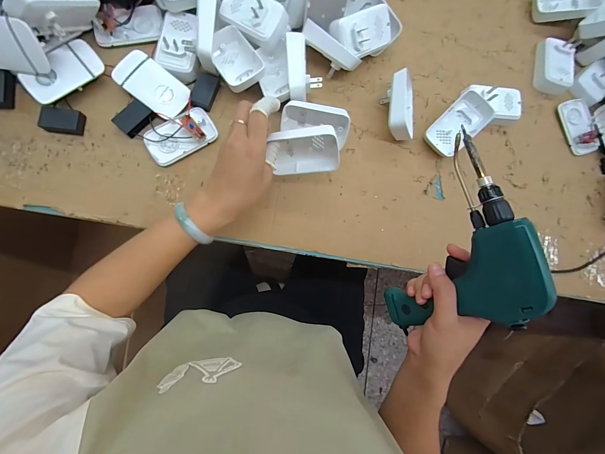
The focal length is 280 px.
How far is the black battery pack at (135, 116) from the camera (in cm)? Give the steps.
Endpoints: (120, 130), (146, 106)
Physical size ~ 5.0 cm
Size in pixels = sqrt((146 - 120)**2 + (130 - 106)**2) = 35 px
Depth = focal length * physical size / size in pixels = 280 * 5.0 / 35 = 40.0 cm
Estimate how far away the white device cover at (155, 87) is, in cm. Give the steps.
Endpoints: (120, 60), (182, 110)
Physical size ~ 11.4 cm
Size in pixels = sqrt((182 - 120)**2 + (110 - 60)**2) = 80 px
Depth = focal length * physical size / size in pixels = 280 * 11.4 / 80 = 39.9 cm
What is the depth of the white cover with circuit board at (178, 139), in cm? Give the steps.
Endpoints: (148, 152), (212, 120)
Physical size ~ 10.2 cm
Size in pixels = sqrt((212 - 148)**2 + (152 - 120)**2) = 72 px
Depth = focal length * physical size / size in pixels = 280 * 10.2 / 72 = 39.7 cm
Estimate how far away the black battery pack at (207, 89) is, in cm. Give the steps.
Endpoints: (211, 74), (197, 107)
Physical size ~ 5.2 cm
Size in pixels = sqrt((211 - 197)**2 + (107 - 74)**2) = 36 px
Depth = focal length * physical size / size in pixels = 280 * 5.2 / 36 = 40.4 cm
